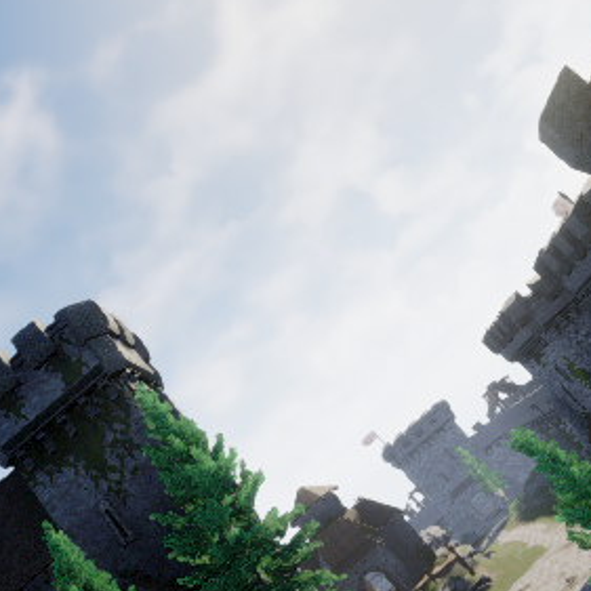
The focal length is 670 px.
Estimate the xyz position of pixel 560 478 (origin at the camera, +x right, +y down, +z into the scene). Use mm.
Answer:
(8449, 5997, 21796)

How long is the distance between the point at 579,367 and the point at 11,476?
3941 cm

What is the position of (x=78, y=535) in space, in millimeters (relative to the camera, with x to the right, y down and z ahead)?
(-9343, 10353, 27438)

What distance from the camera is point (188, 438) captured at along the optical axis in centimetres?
2323

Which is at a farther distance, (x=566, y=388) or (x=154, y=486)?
(x=566, y=388)

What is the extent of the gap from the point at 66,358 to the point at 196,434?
9337 mm

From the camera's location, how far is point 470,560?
62.4 m

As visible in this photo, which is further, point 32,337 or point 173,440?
point 32,337

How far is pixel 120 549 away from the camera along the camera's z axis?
88.8 feet

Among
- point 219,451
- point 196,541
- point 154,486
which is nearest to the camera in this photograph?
point 196,541

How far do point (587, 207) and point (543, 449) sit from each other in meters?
16.9

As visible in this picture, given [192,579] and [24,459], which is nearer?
[192,579]

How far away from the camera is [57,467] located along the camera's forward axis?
28.4 meters

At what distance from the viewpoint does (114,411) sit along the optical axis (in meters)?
28.9

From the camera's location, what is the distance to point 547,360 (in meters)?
54.3

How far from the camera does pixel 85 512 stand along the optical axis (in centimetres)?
2770

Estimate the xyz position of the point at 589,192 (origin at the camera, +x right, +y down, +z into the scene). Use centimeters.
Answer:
(1343, -453, 3263)

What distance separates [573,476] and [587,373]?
3122 centimetres

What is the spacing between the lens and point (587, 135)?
16.2 meters

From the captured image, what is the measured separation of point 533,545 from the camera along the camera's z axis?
203 ft

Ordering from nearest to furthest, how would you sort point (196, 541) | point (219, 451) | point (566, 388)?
point (196, 541) → point (219, 451) → point (566, 388)

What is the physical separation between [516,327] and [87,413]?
117ft

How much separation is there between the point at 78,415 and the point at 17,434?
2727mm
